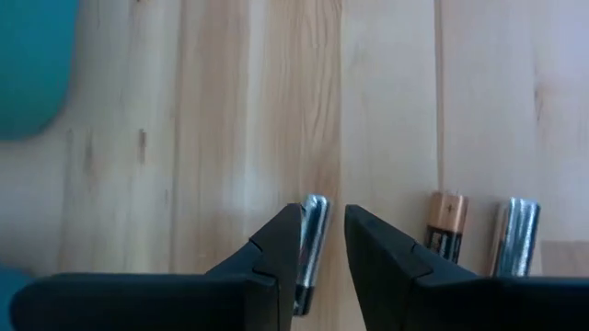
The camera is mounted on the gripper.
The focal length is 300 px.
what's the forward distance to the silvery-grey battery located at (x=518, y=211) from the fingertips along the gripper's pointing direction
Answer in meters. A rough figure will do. 0.01 m
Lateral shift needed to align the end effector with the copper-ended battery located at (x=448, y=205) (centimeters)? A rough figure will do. right 5 cm
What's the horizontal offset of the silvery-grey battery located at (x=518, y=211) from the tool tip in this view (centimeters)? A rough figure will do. right 8 cm
